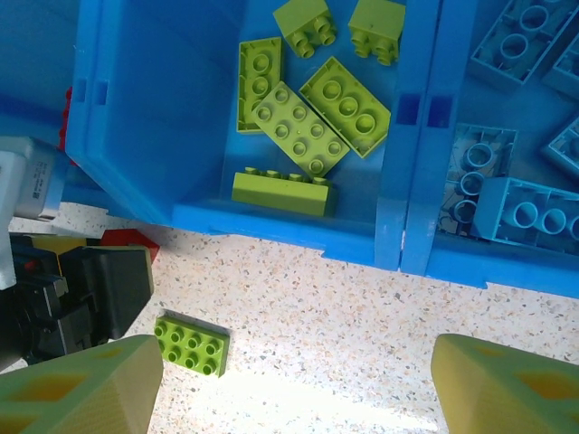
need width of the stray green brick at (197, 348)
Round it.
About 3 cm
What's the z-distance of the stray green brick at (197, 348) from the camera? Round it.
About 27 cm
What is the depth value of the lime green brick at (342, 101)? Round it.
About 23 cm
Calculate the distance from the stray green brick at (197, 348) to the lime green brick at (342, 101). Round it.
About 21 cm
